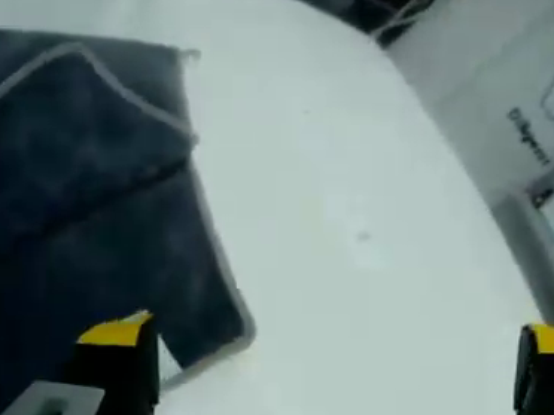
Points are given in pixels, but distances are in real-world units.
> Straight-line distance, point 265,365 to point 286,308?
5.7 cm
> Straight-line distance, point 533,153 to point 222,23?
234.9 cm
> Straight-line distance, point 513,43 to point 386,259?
242.4 cm
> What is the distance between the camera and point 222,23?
46.5 cm
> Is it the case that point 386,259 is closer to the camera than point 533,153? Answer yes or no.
yes
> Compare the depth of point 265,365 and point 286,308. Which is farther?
point 286,308
